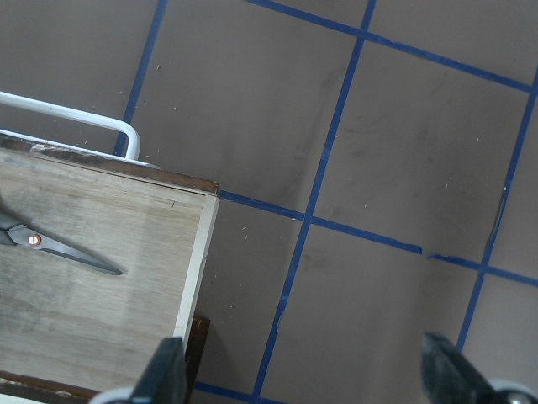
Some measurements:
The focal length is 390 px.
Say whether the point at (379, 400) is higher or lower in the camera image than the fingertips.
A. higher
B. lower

B

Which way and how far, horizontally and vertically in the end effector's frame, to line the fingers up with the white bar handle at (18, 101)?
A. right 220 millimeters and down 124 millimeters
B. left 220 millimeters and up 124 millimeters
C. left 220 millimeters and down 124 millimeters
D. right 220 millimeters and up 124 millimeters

B

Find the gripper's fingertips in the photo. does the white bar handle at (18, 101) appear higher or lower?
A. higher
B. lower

A

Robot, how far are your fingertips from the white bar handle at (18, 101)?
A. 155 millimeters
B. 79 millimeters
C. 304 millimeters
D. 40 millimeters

C

